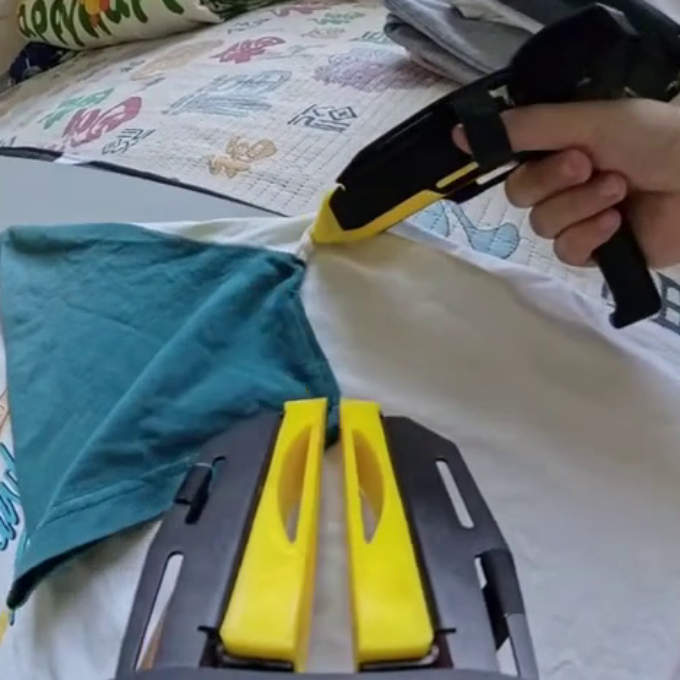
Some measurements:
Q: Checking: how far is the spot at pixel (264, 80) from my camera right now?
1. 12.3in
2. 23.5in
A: 2
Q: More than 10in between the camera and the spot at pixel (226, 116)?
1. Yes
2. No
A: 1
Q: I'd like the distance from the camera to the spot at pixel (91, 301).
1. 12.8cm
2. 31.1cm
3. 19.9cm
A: 2
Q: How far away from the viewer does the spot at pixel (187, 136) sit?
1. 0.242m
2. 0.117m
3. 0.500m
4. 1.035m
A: 3
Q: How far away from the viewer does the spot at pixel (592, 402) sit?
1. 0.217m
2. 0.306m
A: 1
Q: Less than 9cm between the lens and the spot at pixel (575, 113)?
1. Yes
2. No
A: 2
